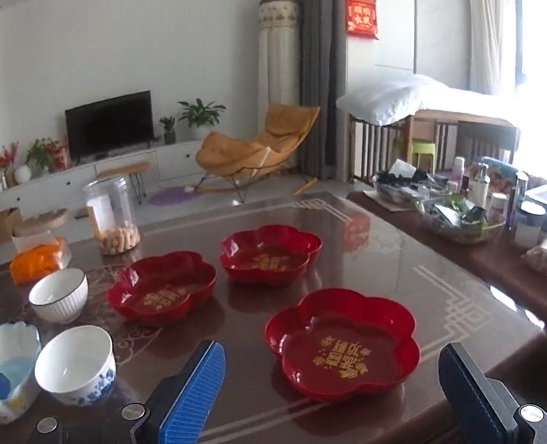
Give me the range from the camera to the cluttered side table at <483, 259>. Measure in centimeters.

65.6 centimeters.

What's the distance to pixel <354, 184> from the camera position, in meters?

2.700 meters.

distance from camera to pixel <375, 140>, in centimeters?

239.9 centimeters.

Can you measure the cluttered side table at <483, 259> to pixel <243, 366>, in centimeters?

61.2 centimeters.

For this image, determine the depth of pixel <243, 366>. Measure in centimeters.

36.7 centimeters.

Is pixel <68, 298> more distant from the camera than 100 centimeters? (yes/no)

No.

